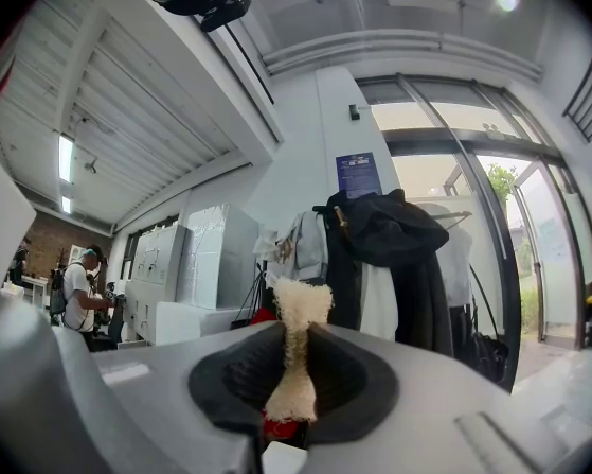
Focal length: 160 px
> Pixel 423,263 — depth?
~49cm
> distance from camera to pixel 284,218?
~127cm
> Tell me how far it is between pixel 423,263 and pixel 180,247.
~146cm
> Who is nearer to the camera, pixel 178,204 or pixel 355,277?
pixel 355,277
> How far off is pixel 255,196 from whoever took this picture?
~148cm
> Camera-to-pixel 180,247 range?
~106cm
